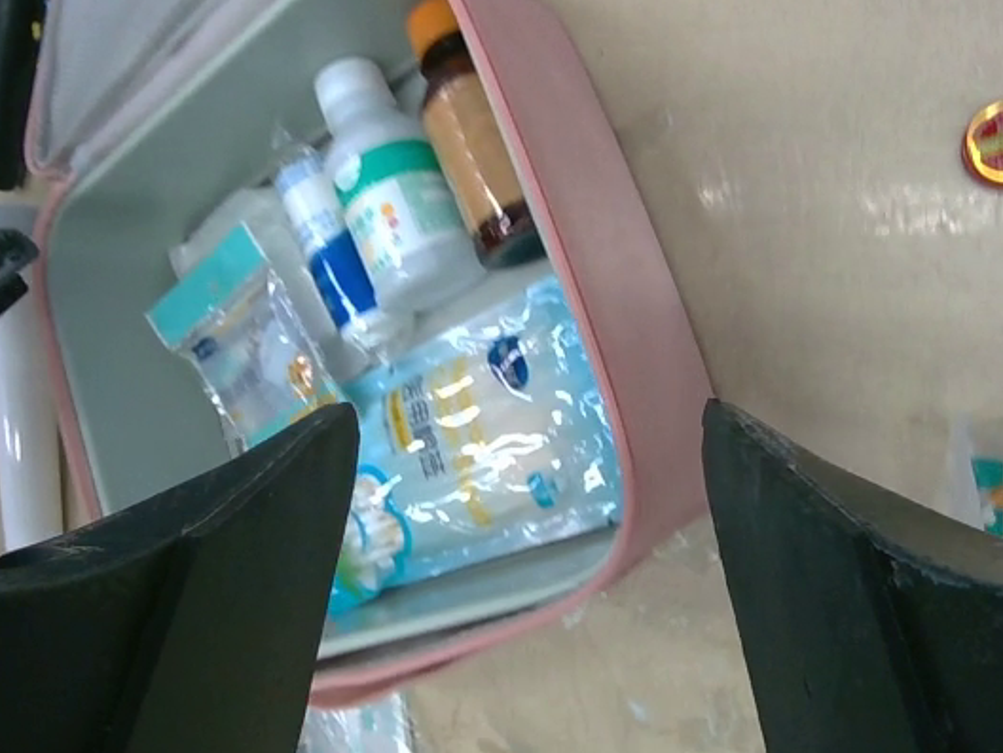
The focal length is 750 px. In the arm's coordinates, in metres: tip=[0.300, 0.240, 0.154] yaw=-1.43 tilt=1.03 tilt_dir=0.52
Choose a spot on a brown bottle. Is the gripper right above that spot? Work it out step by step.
Brown bottle: at (461, 120)
Going straight down, the gripper lands at: (638, 406)
Gap right in the picture ≈ -0.073 m
Gap up in the picture ≈ 0.094 m
Picture right, in the arm's axes = (cos(yaw), sin(yaw)) = (cos(-1.43), sin(-1.43)) = (0.140, -0.990)
Picture up, in the arm's axes = (-sin(yaw), cos(yaw)) = (0.990, 0.140)
Move = gap right × picture right + gap up × picture up = -0.073 × (0.140, -0.990) + 0.094 × (0.990, 0.140) = (0.083, 0.085) m
New position = tip + move = (0.300, 0.240) + (0.083, 0.085) = (0.383, 0.325) m
Length of the move = √(0.083² + 0.085²) = 0.119 m
Lined up (within 0.02 m)? 0.119 ≥ 0.02, so no
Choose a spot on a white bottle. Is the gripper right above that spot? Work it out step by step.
White bottle: at (401, 213)
Going straight down, the gripper lands at: (638, 406)
Gap right in the picture ≈ -0.103 m
Gap up in the picture ≈ 0.066 m
Picture right, in the arm's axes = (cos(yaw), sin(yaw)) = (cos(-1.43), sin(-1.43)) = (0.140, -0.990)
Picture up, in the arm's axes = (-sin(yaw), cos(yaw)) = (0.990, 0.140)
Move = gap right × picture right + gap up × picture up = -0.103 × (0.140, -0.990) + 0.066 × (0.990, 0.140) = (0.051, 0.111) m
New position = tip + move = (0.300, 0.240) + (0.051, 0.111) = (0.351, 0.351) m
Length of the move = √(0.051² + 0.111²) = 0.122 m
Lined up (within 0.02 m)? 0.122 ≥ 0.02, so no
